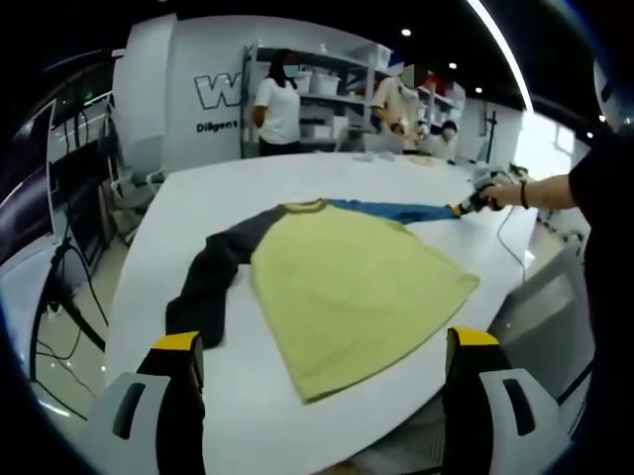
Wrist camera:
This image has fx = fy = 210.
Question: What distance separates pixel (441, 258) from the camera? (Unit: cm) Roughly is fine.
Answer: 39 centimeters

Question: How far back from the lens is the white table near (198, 188)? (Unit: cm) Roughly is fine.
Answer: 65 centimeters

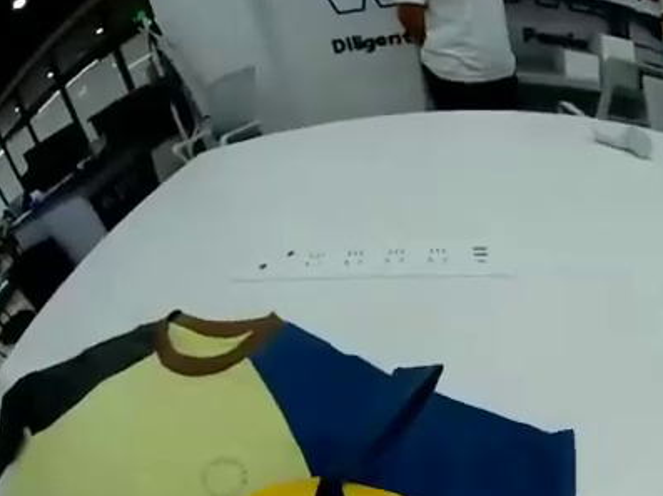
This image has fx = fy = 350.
Question: What distance separates pixel (35, 456) from the camera? (Unit: cm) Roughly is fine.
Answer: 22 centimeters

Question: How far back from the lens is the brown collar near (212, 341)? (Unit: cm) Roughly is fine.
Answer: 30 centimeters

